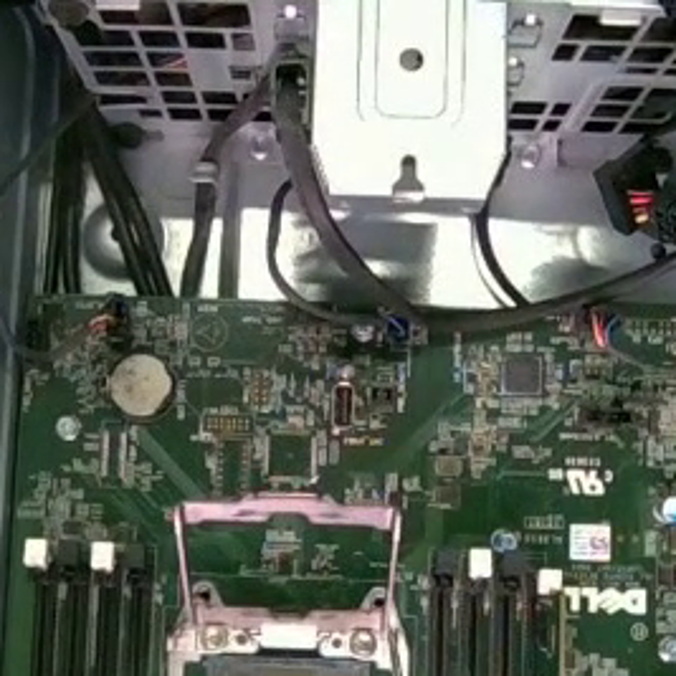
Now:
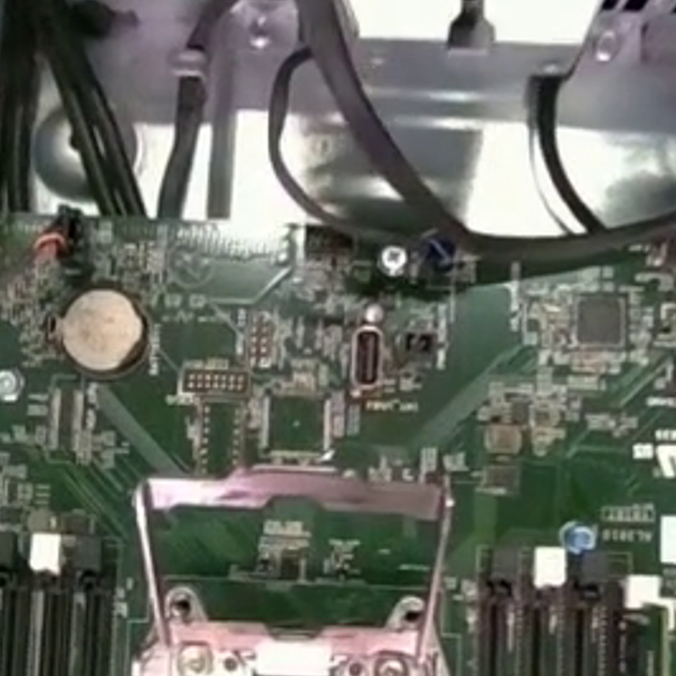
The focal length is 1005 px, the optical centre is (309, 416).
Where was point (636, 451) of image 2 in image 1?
[550, 474]
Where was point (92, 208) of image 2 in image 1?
[130, 288]
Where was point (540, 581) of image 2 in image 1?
[474, 574]
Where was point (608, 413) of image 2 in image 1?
[529, 446]
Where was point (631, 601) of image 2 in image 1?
[541, 588]
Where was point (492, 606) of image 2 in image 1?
[439, 594]
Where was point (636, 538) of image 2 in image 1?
[551, 540]
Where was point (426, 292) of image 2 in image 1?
[390, 353]
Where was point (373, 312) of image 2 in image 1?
[347, 371]
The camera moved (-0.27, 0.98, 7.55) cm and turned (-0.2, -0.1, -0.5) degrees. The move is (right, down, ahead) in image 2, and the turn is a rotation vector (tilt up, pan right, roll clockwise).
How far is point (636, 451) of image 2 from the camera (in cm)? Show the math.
In image 1: (550, 474)
Lens distortion: small
Corrected for the turn = (550, 474) rotated by (0.2, 0.1, 0.5) degrees = (551, 473)
Disparity in x = 551 - 636 = -85 px
Pixels from centre = 551 - 309 = 242 px
Depth = (focal length * move right - pixels from centre * move ahead) / disparity = (1005 * (-0.27) - 242 * 7.55) / (-85) = (-271.35 - 1827.1) / (-85) = -2098.45 / (-85) = 24.7 cm
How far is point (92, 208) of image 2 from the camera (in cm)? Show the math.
In image 1: (130, 288)
Lens distortion: small
Corrected for the turn = (130, 288) rotated by (0.2, 0.1, 0.5) degrees = (133, 283)
Disparity in y = 283 - 208 = 75 px
Pixels from centre = 283 - 416 = -133 px
Depth = (focal length * move down - pixels from centre * move ahead) / disparity = (1005 * 0.98 - (-133) * 7.55) / 75 = (984.9 - (-1004.15)) / 75 = 1989.05 / 75 = 26.5 cm
